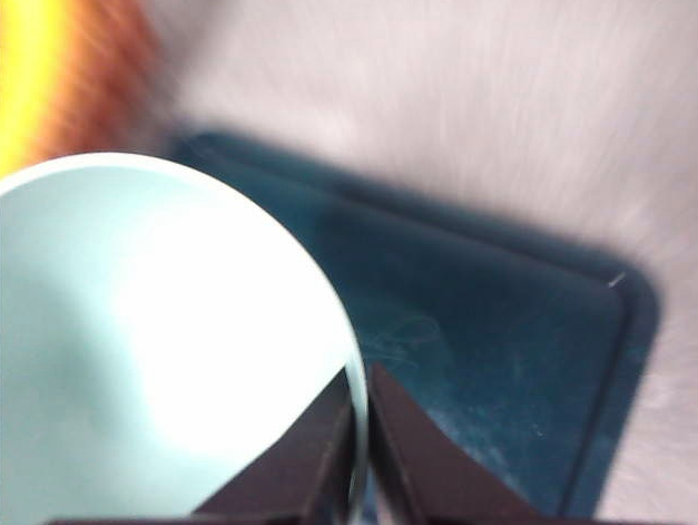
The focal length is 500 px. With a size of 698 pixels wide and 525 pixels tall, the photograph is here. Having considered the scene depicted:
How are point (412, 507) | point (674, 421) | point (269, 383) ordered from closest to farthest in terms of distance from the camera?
point (412, 507), point (269, 383), point (674, 421)

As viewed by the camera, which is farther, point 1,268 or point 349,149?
point 349,149

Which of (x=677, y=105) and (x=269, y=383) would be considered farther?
(x=677, y=105)

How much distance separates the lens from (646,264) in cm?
22.1

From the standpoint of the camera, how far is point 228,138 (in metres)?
0.28

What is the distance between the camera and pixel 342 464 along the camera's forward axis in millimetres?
94

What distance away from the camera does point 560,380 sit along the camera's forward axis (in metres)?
0.22

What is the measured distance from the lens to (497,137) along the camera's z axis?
9.77 inches

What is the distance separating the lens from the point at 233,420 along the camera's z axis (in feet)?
0.53

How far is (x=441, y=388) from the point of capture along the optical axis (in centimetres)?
23.4

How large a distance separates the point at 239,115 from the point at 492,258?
6.27 inches

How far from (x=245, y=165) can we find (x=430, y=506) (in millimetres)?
236

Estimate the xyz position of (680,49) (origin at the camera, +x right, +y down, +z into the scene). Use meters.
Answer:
(0.157, -0.100, 0.233)

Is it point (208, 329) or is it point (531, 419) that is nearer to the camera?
point (208, 329)

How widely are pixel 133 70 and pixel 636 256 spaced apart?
0.29 meters

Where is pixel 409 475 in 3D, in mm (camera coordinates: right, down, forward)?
(9, 32, 75)

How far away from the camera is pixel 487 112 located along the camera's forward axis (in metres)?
0.25

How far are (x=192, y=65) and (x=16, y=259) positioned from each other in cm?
19.3

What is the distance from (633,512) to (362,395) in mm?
178

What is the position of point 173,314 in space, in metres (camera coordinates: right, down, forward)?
(-0.057, 0.017, 0.165)

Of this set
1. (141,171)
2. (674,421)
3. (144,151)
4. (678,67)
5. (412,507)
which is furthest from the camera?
(144,151)

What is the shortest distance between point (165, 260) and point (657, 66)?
0.24 m

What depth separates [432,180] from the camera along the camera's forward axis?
0.825 feet
